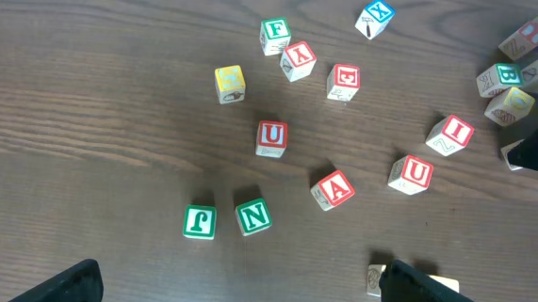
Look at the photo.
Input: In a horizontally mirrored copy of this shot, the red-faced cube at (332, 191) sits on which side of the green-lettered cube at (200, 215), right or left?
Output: left
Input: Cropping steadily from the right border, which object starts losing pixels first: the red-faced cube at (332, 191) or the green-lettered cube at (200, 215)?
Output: the red-faced cube
